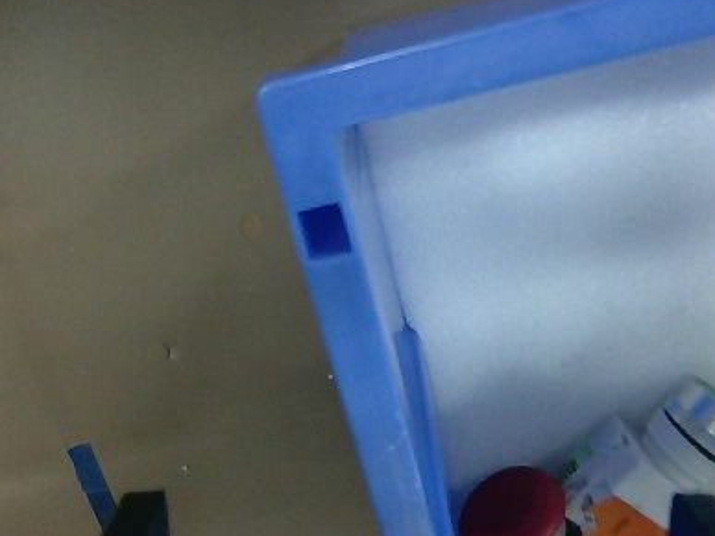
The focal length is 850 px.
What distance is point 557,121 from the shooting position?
0.274 meters

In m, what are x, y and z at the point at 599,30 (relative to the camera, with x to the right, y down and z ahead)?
(0.041, -0.040, 0.145)

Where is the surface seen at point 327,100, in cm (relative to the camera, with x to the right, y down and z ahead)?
(-0.5, -3.0, 15.0)

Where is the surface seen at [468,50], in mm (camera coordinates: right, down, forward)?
(19, -37, 147)

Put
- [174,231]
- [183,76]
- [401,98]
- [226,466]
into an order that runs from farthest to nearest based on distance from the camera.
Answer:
[226,466], [174,231], [183,76], [401,98]

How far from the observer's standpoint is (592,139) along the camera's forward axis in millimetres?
275

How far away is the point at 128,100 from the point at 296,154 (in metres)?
0.147

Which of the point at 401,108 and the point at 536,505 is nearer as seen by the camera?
the point at 401,108

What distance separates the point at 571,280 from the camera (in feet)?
0.956

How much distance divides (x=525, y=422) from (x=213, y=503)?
0.417 ft

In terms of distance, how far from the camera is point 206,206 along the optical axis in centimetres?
29.4

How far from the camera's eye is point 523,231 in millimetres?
285

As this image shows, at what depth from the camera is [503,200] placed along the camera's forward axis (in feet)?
0.924

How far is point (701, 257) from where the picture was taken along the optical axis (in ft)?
0.946

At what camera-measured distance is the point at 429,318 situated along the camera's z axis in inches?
11.66

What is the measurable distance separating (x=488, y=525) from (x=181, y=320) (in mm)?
129

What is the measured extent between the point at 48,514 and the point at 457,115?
0.741 ft

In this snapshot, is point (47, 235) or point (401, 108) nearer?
point (401, 108)

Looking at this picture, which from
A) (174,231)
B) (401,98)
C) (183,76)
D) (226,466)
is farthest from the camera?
(226,466)

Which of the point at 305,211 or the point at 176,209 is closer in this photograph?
the point at 305,211

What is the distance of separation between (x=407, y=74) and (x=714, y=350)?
200mm

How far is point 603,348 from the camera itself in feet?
0.986

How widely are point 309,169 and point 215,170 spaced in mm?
141
